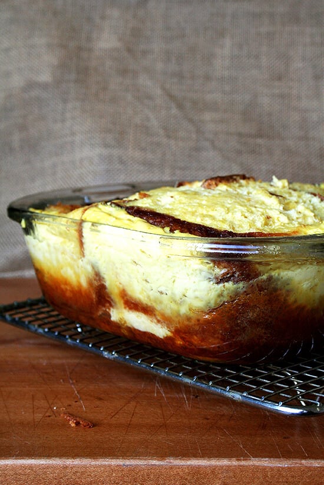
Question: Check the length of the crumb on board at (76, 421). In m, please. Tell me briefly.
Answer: The span of the crumb on board at (76, 421) along its longest direction is 0.019 metres.

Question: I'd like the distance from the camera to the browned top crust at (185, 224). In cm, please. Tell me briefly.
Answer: The browned top crust at (185, 224) is at a depth of 58.9 centimetres.

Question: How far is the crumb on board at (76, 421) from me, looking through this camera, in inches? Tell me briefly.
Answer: From the lens, the crumb on board at (76, 421) is about 21.5 inches away.

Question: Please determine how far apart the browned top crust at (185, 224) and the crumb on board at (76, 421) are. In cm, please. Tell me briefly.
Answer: Straight-line distance, the browned top crust at (185, 224) to the crumb on board at (76, 421): 13.6 centimetres.

